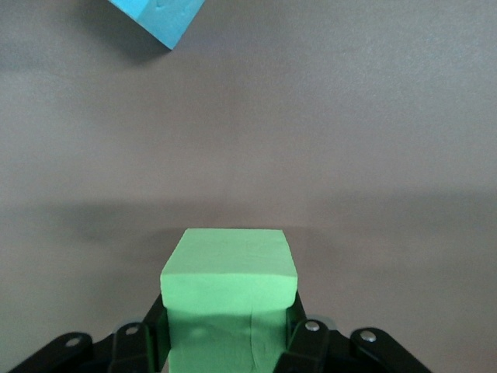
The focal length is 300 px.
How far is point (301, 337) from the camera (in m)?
0.107
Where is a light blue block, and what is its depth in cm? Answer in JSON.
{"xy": [166, 19], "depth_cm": 16.6}
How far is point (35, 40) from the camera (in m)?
0.202
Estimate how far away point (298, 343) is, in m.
0.103
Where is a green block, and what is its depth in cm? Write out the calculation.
Position in the image: (228, 280)
Edges: (163, 300), (293, 300)
Apparent span = 293 - 163 = 130 px
True span ~ 5.6 cm
Distance = focal length * true span / apparent span = 300 * 5.6 / 130 = 12.9 cm
